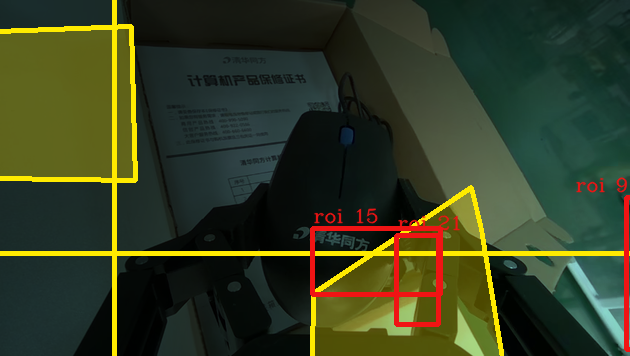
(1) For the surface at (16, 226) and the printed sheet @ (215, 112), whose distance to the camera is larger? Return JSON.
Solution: {"value": "printed sheet @ (215, 112)"}
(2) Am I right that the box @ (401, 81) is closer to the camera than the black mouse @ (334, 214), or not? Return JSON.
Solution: {"value": false}
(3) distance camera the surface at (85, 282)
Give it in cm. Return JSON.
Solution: {"value_cm": 17.8}
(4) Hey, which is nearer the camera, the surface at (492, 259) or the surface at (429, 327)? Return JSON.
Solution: {"value": "surface at (429, 327)"}
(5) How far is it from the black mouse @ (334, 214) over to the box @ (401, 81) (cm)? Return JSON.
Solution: {"value_cm": 19.4}
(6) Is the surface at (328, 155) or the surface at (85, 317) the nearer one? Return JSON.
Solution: {"value": "surface at (328, 155)"}
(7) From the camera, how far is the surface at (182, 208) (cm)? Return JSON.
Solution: {"value_cm": 20.9}
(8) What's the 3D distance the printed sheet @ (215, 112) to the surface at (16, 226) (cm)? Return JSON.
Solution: {"value_cm": 13.6}
